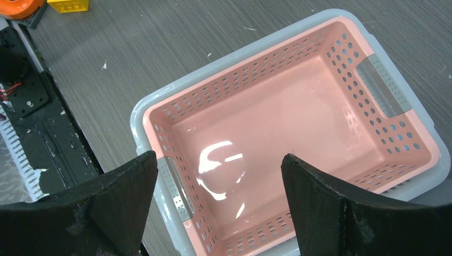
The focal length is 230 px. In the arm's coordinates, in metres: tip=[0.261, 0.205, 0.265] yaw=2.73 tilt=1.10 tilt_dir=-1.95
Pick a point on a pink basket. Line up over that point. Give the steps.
Pink basket: pixel (291, 102)
Spot straight below the gripper: (229, 173)
Gap right in the image ≈ 0.102 m
Gap up in the image ≈ 0.112 m
Image right, in the arm's axes = (cos(yaw), sin(yaw)) = (cos(2.73), sin(2.73)) = (-0.916, 0.400)
Image up, in the arm's axes = (-sin(yaw), cos(yaw)) = (-0.400, -0.916)
Move = gap right · image right + gap up · image up = 0.102 · (-0.916, 0.400) + 0.112 · (-0.400, -0.916) = (-0.138, -0.062) m
Target = tip + move = (0.261, 0.205) + (-0.138, -0.062) = (0.123, 0.143) m
Distance to move = √((-0.138)² + (-0.062)²) = 0.151 m
Already lined up (within 0.02 m)? 0.151 ≥ 0.02, so no
